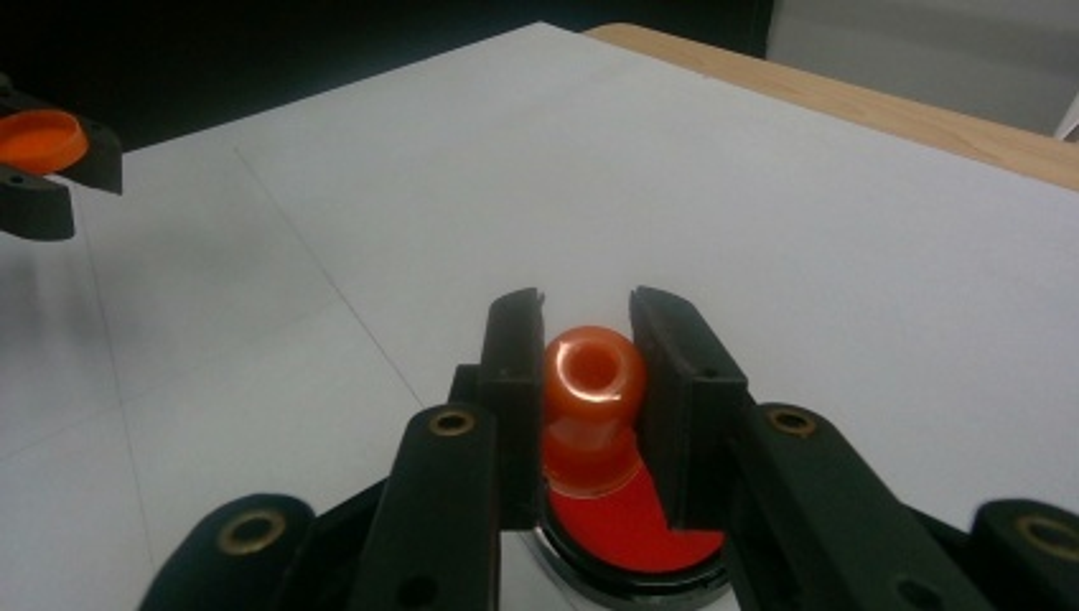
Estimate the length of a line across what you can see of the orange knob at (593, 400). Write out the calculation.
Real size ≈ 2.9 cm
Endpoints: (591, 495), (596, 327)
Size in the image = √((596 − 591)² + (495 − 327)²) = 168 px
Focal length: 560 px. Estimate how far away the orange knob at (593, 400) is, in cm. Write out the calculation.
Depth = focal length × real size ÷ size in the image = 560 × 2.9 ÷ 168 = 9.7 cm
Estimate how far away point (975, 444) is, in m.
0.169
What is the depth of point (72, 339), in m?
0.242
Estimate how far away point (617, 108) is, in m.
0.365
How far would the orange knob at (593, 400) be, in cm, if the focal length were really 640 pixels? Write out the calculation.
Depth = focal length × real size ÷ size in the image = 640 × 2.9 ÷ 168 = 11.0 cm
